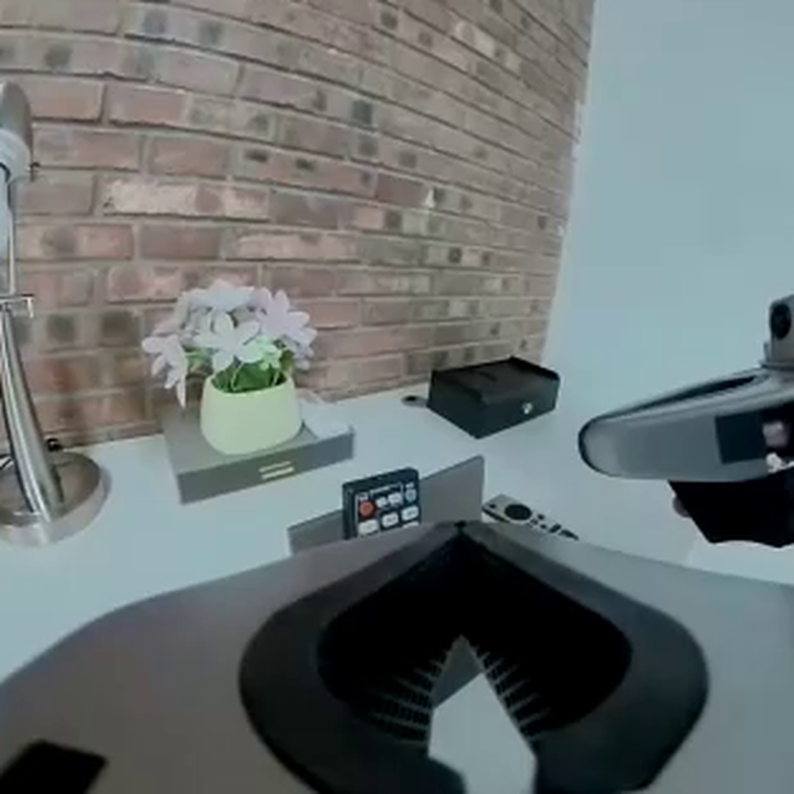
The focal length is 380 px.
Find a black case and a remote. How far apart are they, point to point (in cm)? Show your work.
Black case: at (485, 399), depth ≈ 63.9 cm
Remote: at (384, 503), depth ≈ 21.1 cm
Difference across the image ≈ 9.3 cm
Depth difference = 63.9 − 21.1 = 42.8 cm
Straight-line distance = √(difference across the image² + depth difference²) = √(9.3² + 42.8²) = 43.8 cm
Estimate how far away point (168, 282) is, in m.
0.460
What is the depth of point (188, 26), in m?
0.362
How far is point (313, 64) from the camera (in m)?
0.499
